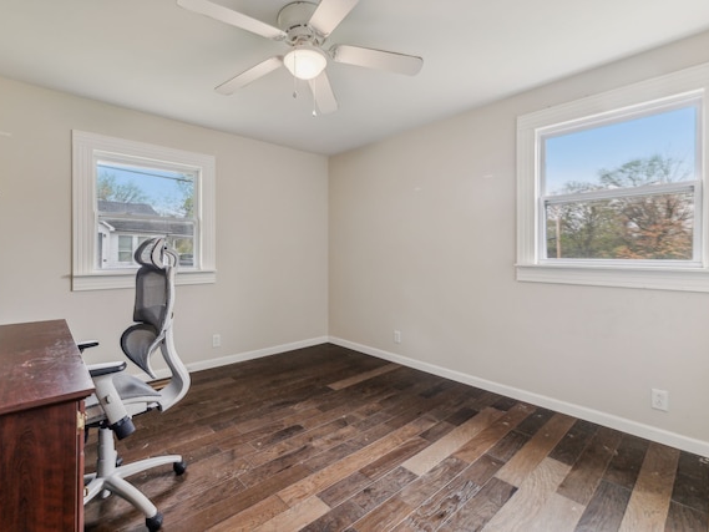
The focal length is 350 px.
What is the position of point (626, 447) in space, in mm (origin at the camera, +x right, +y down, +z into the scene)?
(1655, 1111, 2214)

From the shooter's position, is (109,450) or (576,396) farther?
(576,396)

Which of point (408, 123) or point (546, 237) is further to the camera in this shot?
point (408, 123)

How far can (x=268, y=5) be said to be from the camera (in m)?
1.78

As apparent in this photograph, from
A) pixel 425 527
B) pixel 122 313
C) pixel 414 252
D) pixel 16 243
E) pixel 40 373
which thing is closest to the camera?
pixel 40 373

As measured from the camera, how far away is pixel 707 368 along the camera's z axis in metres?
2.14

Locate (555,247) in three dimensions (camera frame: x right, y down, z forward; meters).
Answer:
(1.55, -0.15, 2.79)

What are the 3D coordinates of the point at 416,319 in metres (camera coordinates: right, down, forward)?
(0.63, 0.55, 3.63)

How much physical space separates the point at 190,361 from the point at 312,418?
1578 millimetres

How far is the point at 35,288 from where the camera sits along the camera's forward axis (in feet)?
8.57

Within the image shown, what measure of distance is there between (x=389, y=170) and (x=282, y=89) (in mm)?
1522

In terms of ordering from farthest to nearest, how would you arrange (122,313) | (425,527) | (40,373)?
1. (122,313)
2. (425,527)
3. (40,373)

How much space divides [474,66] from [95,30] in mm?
2323

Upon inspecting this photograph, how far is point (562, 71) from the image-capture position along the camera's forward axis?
2.50 meters

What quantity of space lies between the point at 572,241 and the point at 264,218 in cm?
297

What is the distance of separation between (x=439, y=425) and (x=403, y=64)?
7.50ft

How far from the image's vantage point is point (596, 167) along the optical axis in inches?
101

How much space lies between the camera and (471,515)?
1.65 m

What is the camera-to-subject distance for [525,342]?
287cm

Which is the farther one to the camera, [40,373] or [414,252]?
[414,252]

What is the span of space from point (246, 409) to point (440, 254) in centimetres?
218

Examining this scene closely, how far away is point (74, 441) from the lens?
2.99 feet

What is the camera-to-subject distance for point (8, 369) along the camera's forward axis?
1123 mm
